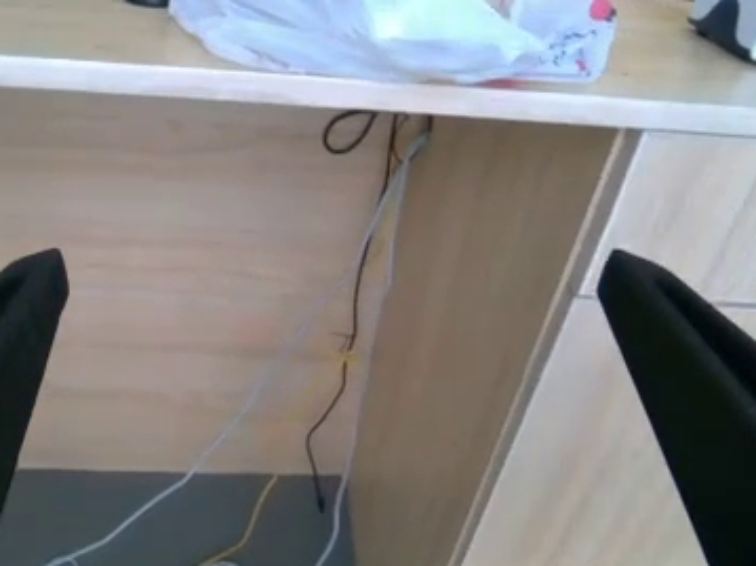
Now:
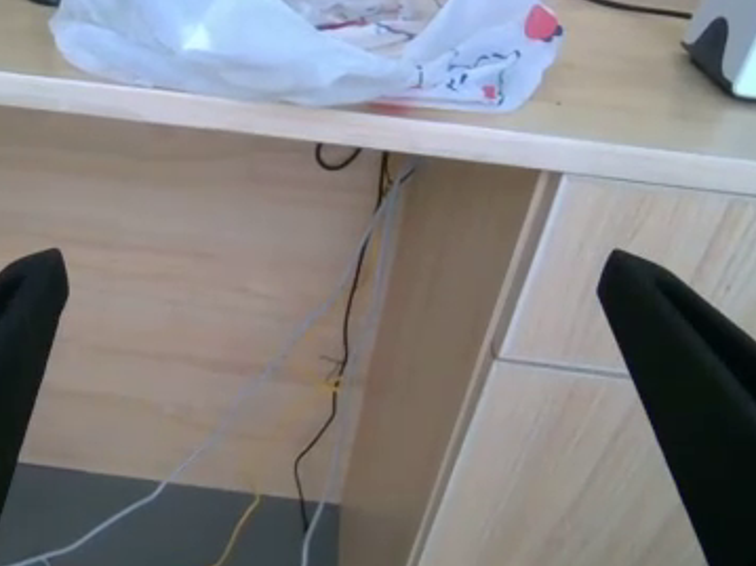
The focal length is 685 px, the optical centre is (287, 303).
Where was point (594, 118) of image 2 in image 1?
[659, 84]
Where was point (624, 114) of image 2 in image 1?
[678, 79]
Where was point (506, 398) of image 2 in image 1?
[580, 332]
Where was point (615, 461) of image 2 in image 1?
hidden
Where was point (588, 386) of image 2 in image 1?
hidden
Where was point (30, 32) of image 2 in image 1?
[153, 31]
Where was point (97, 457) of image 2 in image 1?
[109, 455]
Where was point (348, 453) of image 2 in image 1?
[358, 424]
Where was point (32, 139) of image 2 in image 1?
[46, 142]
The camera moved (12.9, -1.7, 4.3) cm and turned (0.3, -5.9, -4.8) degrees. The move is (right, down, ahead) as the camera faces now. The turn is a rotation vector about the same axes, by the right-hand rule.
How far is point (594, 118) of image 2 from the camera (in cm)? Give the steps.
Match in image 1: (659, 84)
Lens distortion: small
With the camera's turn undone = (659, 84) rotated by (-0.3, 5.9, 4.8) degrees = (774, 111)
Shift in x = 774 - 594 = 180 px
Pixels from centre = 774 - 287 = 487 px
Depth = (focal length * move right - pixels from centre * move ahead) / shift = (685 * 12.9 - 487 * 4.3) / 180 = (8836.5 - 2094.1) / 180 = 6742.4 / 180 = 37.5 cm
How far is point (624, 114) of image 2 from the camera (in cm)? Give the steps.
Match in image 1: (678, 79)
Lens distortion: small
With the camera's turn undone = (678, 79) rotated by (-0.3, 5.9, 4.8) degrees = (796, 106)
Shift in x = 796 - 624 = 172 px
Pixels from centre = 796 - 287 = 509 px
Depth = (focal length * move right - pixels from centre * move ahead) / shift = (685 * 12.9 - 509 * 4.3) / 172 = (8836.5 - 2188.7) / 172 = 6647.8 / 172 = 38.6 cm
